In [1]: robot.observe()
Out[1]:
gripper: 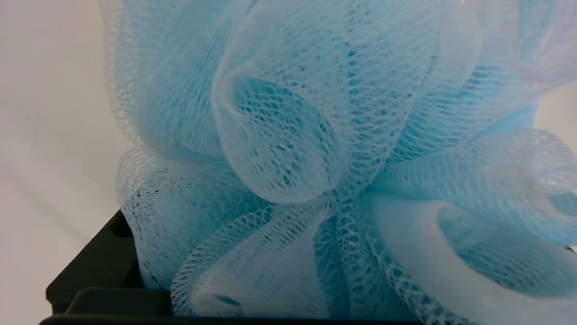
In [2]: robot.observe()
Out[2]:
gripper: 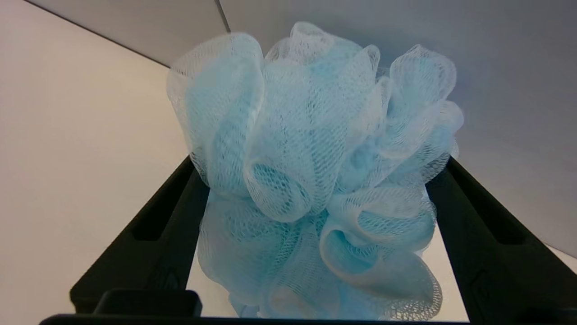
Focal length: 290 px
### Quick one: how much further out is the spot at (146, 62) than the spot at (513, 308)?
258 mm

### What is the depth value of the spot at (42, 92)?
320 mm

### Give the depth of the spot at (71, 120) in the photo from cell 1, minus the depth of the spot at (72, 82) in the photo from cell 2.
-196 mm

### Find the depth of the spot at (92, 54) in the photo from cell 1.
126 mm

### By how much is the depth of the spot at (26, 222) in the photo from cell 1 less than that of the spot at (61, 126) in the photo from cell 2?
173 mm

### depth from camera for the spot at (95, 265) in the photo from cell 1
71 mm

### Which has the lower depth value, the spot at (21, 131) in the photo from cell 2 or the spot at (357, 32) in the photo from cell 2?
the spot at (357, 32) in the photo from cell 2

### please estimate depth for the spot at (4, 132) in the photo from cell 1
127 mm

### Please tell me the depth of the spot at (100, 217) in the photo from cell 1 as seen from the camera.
132 mm

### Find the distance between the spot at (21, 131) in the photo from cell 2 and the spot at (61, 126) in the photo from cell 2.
41 mm

